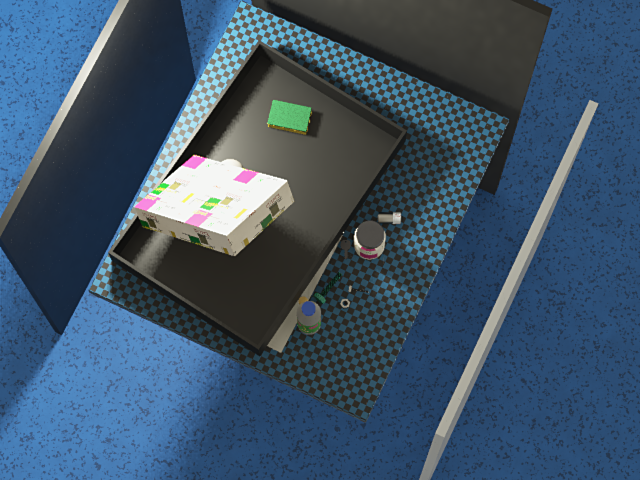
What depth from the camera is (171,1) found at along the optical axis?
14.484ft

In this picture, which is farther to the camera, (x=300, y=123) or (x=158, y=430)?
(x=158, y=430)

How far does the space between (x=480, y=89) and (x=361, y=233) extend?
1.686 ft

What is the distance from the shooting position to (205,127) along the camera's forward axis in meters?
4.15

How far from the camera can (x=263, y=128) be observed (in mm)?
4180

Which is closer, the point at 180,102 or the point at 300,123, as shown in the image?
the point at 300,123

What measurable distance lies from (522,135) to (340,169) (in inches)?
38.65

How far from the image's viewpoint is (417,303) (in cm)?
407.1

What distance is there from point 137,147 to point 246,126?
626 millimetres

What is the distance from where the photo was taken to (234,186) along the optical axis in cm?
395.3

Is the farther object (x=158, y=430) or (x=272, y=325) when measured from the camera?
(x=158, y=430)

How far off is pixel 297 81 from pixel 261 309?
54.6cm

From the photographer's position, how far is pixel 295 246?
4.10 metres

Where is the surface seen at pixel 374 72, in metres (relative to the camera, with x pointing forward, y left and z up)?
(4.219, -0.126, 0.387)

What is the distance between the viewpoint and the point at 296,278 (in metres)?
4.08

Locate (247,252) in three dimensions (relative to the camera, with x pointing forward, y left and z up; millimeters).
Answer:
(4101, 163, -28)

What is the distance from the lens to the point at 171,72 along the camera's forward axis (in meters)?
4.72

